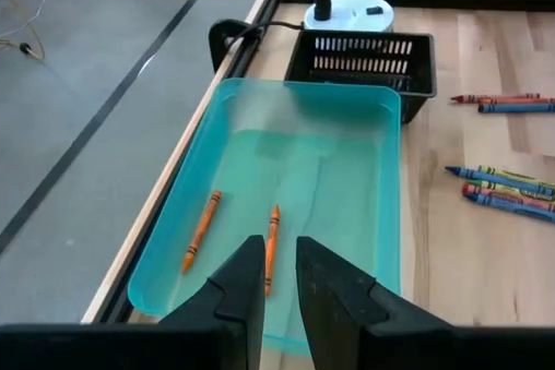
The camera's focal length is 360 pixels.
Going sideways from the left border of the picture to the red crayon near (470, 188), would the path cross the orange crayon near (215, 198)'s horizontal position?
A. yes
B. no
A. yes
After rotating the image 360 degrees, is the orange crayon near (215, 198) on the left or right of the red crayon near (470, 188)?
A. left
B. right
A. left
